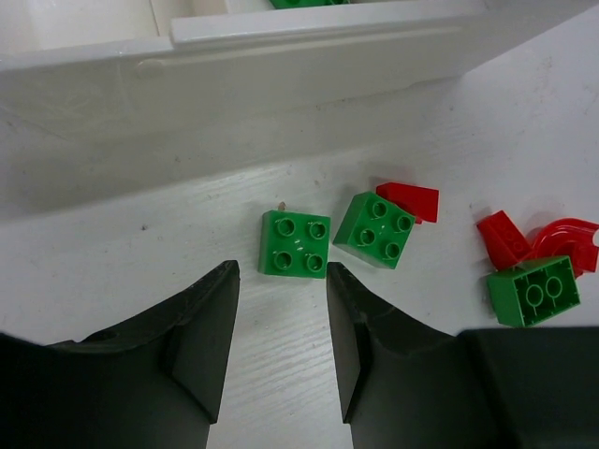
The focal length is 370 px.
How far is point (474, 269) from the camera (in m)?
0.231
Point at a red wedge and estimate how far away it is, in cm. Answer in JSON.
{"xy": [408, 202], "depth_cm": 20.4}
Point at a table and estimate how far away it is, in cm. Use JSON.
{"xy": [104, 235], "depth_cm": 17.3}
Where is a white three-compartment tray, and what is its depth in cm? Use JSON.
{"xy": [281, 55], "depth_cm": 12.2}
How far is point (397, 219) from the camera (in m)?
0.192
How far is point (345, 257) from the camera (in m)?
0.207
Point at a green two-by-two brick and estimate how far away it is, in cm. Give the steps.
Location: (295, 243)
Opposite edges: (259, 241), (327, 247)
Span in the image = sqrt((327 - 259)^2 + (247 - 241)^2) = 68 px
Real span ≈ 3.4 cm
Distance = focal length * real span / span in the image = 370 * 3.4 / 68 = 18.5 cm
